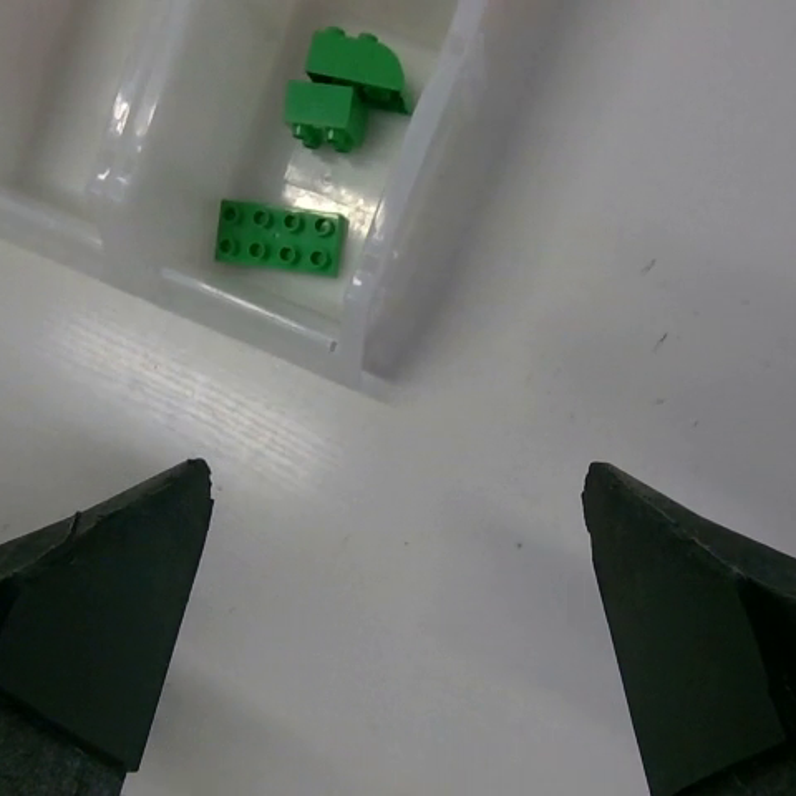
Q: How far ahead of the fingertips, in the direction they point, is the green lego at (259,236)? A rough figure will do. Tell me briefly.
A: 191 mm along the approach axis.
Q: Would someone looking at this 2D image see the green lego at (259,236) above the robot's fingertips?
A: Yes.
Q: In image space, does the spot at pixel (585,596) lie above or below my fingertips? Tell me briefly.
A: The spot at pixel (585,596) appears below the fingertips in the image.
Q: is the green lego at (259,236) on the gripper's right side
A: no
